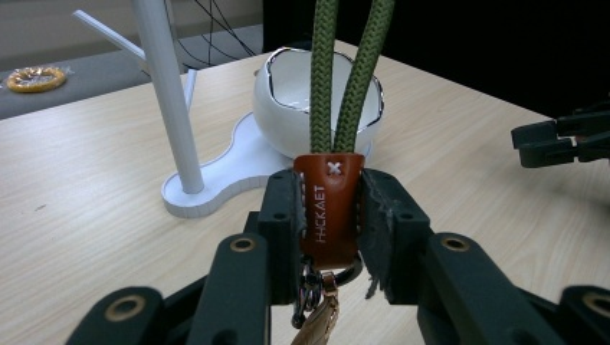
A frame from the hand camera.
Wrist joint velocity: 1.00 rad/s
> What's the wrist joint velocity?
The wrist joint velocity is 1.00 rad/s.
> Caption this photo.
A robotic gripper holds up a corded strap near a white stand and bowl.
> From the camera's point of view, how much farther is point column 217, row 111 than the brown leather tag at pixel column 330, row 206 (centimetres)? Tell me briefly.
34.5 centimeters behind.
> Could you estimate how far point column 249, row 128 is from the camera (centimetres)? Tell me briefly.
I'd estimate 38.5 centimeters.
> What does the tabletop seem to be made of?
It seems to be made of light wood or a wood-look laminate.
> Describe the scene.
A dark gripper holds a green braided cord by its brown tag, with metal hardware hanging below. Behind it, a white stand and a round white bowl with a jagged, dark-edged rim sit on a light wood-look table. Part of another dark gripper shows at the right, and a yellowish ring-shaped item lies on a grey surface at the upper left.
